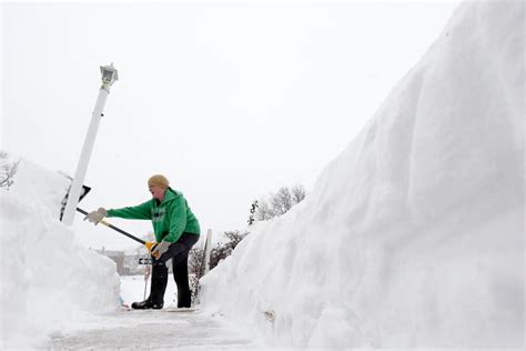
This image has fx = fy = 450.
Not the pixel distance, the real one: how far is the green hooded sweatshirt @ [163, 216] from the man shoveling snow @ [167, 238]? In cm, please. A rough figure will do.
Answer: Just about 36cm.
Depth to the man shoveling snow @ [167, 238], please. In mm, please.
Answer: The camera is 4699mm from the man shoveling snow @ [167, 238].
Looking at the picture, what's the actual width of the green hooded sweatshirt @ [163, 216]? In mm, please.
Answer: I'd estimate 591mm.
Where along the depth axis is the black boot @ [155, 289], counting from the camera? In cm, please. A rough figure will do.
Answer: Somewhere near 486cm.
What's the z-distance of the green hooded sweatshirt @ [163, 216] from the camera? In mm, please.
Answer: It's 4983mm away.
